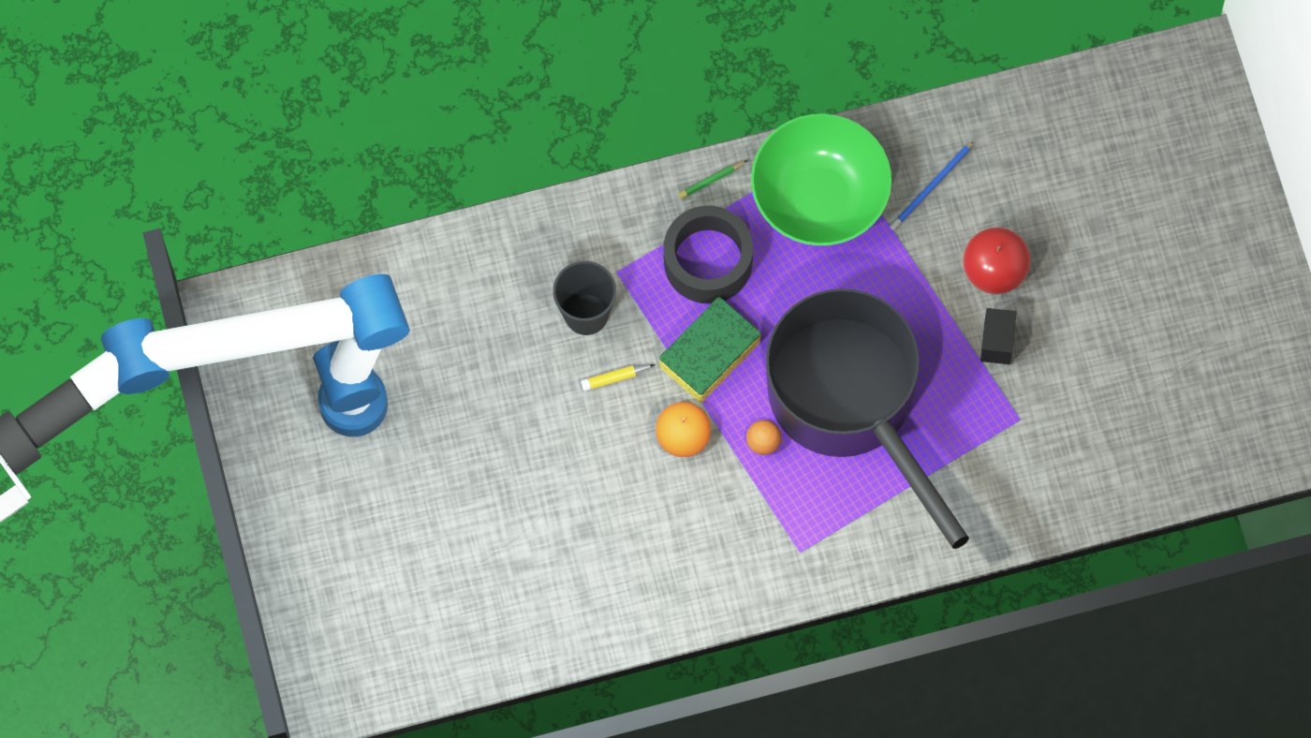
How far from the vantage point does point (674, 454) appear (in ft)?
18.125

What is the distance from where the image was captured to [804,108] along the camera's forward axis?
6.651 metres

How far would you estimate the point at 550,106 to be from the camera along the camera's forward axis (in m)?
6.657

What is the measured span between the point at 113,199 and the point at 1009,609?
131.8 cm

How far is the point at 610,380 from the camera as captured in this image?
18.277 ft

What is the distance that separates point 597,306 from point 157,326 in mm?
1131

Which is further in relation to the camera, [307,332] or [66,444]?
[66,444]

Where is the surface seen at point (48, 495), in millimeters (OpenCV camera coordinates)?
(-798, 167, 6495)

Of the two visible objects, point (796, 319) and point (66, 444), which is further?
point (66, 444)

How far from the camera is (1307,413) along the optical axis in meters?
5.559

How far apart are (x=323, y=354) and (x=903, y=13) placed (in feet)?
4.910

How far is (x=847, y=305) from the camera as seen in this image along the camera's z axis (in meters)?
5.552

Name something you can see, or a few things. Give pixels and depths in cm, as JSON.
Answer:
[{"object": "pen", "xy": [931, 186], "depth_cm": 564.0}, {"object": "marker", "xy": [613, 376], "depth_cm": 557.0}]

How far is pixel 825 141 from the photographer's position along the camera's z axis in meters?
5.646

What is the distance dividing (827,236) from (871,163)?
99mm

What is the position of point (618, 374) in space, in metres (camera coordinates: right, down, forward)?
(-0.042, 0.006, 5.571)

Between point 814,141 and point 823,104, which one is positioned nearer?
point 814,141

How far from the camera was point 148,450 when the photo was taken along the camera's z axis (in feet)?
21.368
